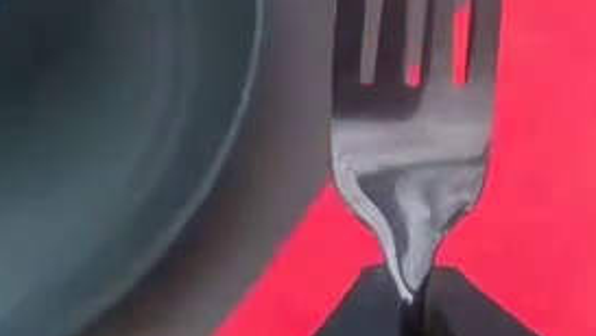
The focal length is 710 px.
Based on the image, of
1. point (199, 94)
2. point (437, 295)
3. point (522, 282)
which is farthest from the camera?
point (199, 94)

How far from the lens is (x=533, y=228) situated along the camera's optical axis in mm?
243

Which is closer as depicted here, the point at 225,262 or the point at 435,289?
the point at 435,289

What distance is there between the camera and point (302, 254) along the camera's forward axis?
24.8 cm

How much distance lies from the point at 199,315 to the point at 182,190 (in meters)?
0.044

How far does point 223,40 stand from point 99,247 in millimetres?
87

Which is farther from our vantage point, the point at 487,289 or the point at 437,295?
the point at 487,289

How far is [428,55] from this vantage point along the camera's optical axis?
4.09 inches

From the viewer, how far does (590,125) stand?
0.255 m

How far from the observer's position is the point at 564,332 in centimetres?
22.8

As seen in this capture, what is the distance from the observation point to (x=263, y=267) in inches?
9.88

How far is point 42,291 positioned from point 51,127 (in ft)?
0.202

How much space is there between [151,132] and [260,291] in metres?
0.072

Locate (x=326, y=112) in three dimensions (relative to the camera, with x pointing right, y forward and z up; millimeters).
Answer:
(11, 264, 21)

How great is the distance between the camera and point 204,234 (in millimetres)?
257

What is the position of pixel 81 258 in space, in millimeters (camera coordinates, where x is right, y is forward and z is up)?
(-74, 248, -31)

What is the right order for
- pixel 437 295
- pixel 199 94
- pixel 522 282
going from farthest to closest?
pixel 199 94
pixel 522 282
pixel 437 295

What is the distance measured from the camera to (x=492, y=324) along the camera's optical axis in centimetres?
8.3

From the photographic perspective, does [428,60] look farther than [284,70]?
No

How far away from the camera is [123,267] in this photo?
0.231 meters

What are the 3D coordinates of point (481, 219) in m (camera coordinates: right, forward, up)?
(0.065, 0.247, -0.018)

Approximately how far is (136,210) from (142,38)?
0.223 feet
